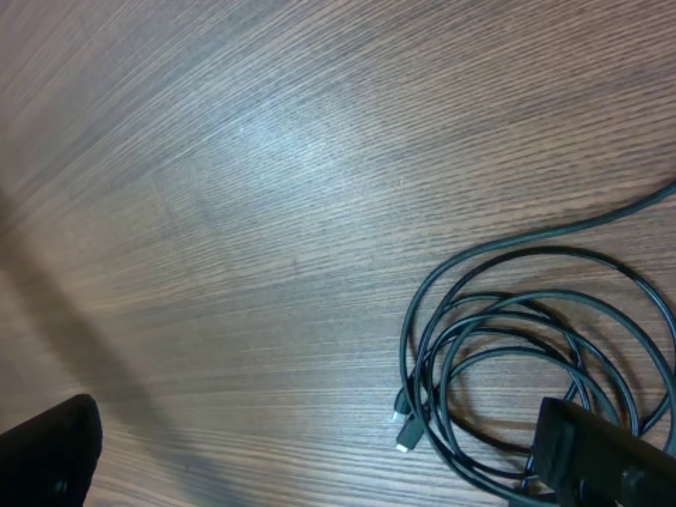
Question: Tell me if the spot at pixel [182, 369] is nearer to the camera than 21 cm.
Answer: No

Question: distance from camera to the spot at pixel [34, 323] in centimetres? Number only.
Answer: 50.9

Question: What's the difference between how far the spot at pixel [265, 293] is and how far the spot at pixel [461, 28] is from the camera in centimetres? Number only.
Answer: 10.6

